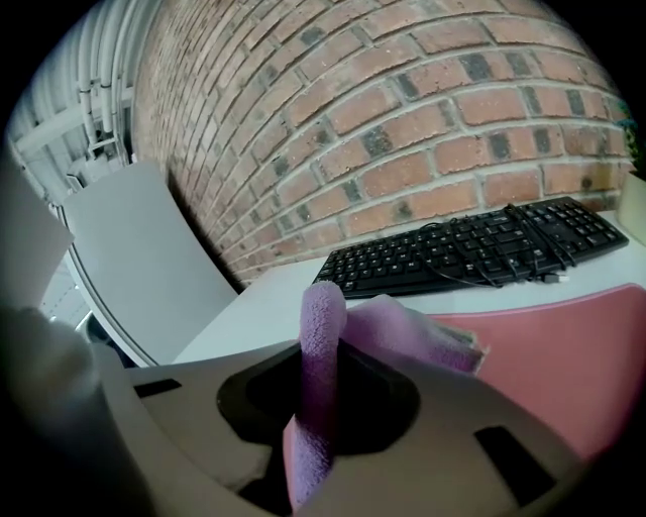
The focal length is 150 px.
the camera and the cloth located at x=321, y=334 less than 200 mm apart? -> yes
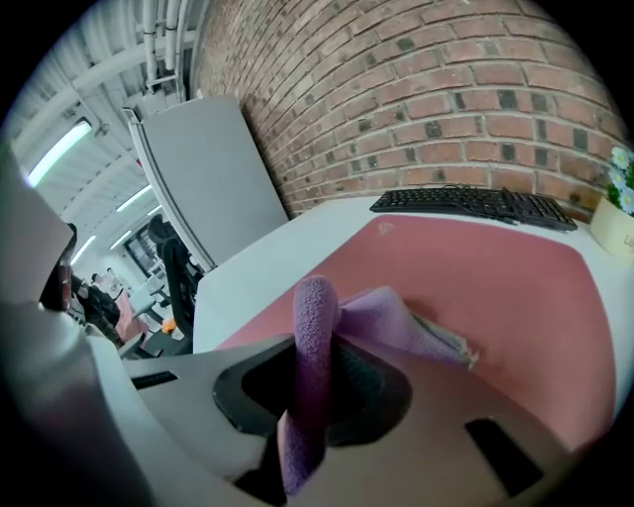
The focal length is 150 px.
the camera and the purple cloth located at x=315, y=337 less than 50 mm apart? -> no
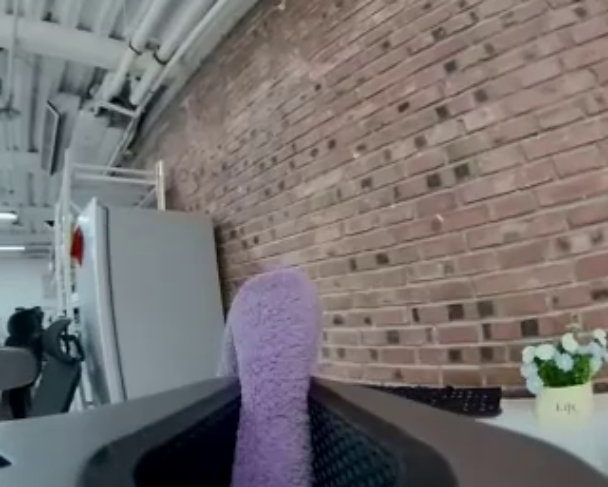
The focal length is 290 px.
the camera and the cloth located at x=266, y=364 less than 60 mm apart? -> no
